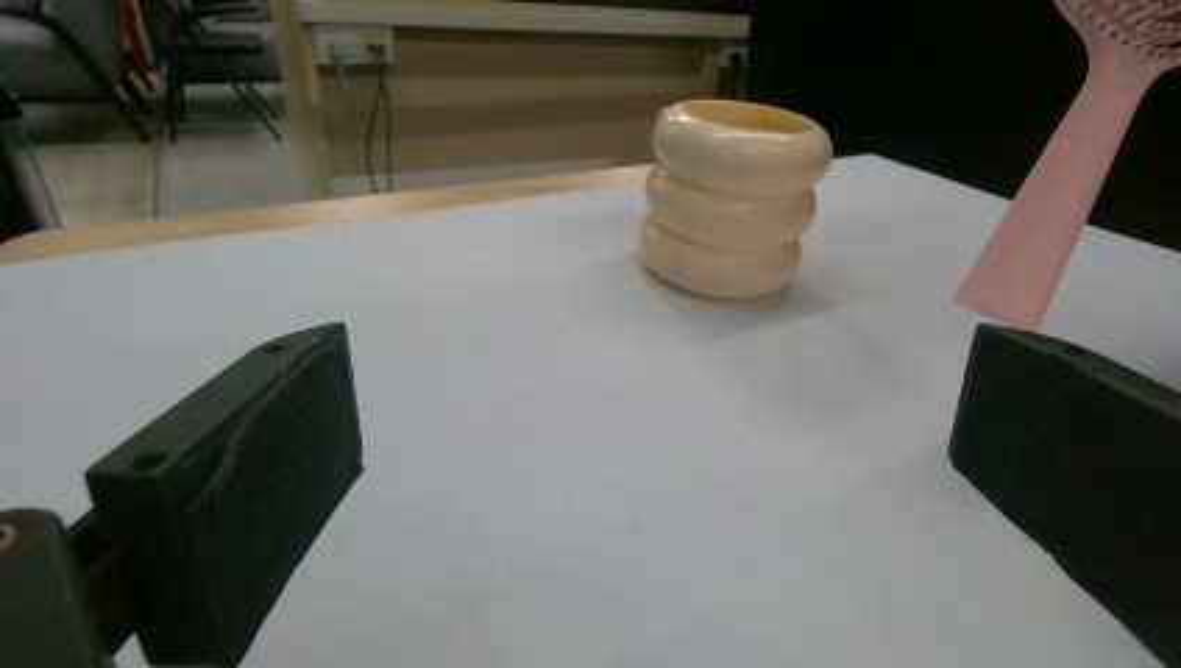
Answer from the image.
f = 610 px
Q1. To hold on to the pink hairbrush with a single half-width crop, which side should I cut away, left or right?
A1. Left

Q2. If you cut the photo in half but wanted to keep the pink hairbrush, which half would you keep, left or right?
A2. Right

